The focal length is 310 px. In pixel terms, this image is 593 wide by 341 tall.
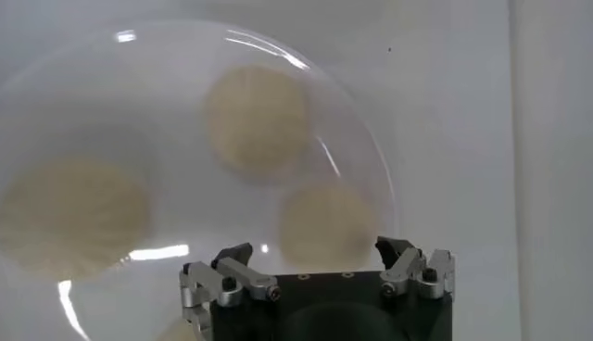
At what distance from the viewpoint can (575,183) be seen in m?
0.319

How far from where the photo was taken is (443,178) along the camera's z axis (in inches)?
12.46

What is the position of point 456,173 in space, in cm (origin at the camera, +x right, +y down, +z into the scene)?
(16.6, -0.2, 32.1)

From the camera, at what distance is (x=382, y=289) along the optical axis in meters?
0.153

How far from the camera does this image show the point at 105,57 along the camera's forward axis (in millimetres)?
223

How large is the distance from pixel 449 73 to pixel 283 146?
0.670ft

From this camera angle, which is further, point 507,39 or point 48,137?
point 507,39

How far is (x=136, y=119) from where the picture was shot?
0.745 feet

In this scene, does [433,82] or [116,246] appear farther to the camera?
[433,82]

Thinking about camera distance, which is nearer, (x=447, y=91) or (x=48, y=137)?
(x=48, y=137)

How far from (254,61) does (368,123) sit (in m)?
0.119

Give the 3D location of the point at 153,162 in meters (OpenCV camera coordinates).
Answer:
(-0.111, -0.010, 0.231)

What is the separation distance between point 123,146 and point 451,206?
12.17 inches

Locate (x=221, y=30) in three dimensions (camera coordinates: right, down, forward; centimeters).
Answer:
(-6.2, -11.8, 24.5)

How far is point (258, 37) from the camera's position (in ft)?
0.860

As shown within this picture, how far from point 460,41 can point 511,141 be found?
128 mm

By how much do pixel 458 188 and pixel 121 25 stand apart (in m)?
0.343

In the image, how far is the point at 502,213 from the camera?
33.8 cm

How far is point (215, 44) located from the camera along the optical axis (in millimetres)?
239

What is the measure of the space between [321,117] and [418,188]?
125 millimetres

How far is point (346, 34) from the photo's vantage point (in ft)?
0.947
